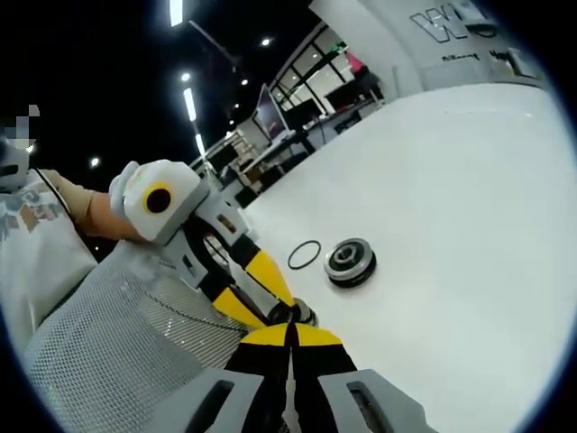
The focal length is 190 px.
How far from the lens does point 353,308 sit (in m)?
0.13

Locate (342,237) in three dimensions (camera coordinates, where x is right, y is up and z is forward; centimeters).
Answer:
(5.5, -1.0, 20.0)

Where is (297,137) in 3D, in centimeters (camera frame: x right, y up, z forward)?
(2.7, 36.2, 70.4)

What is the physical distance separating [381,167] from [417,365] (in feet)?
0.90

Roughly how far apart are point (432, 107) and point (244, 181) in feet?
10.77

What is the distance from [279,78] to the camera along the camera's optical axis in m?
3.19

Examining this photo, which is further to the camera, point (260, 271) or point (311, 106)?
point (311, 106)

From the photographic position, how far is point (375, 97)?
5.590 ft

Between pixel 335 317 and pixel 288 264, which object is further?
pixel 288 264

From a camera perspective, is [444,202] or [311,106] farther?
[311,106]

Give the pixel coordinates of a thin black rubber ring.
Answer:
[304, 255]

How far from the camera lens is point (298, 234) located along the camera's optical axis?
25.9 cm

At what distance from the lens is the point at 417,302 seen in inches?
3.84

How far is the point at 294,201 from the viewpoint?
0.37 meters

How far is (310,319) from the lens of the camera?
0.410 ft

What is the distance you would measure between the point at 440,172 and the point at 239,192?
3.42m

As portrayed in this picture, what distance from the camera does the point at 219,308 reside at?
0.13 m

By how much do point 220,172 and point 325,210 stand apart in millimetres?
3350
